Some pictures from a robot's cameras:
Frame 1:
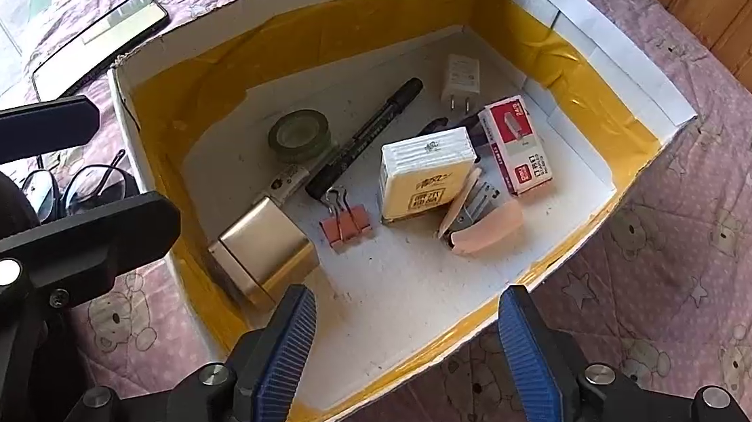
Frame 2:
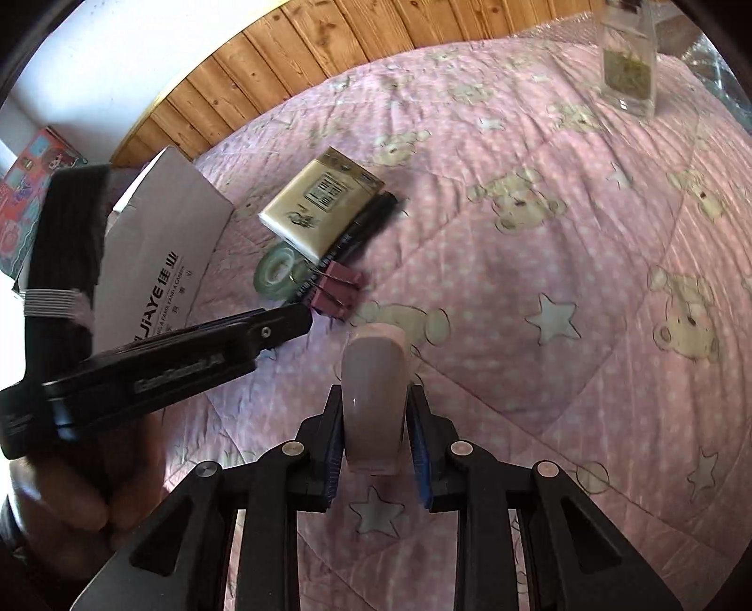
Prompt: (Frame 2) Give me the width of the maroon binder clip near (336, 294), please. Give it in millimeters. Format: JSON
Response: {"result_mm": 29}

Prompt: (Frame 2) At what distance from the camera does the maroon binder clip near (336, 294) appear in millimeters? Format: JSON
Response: {"result_mm": 171}

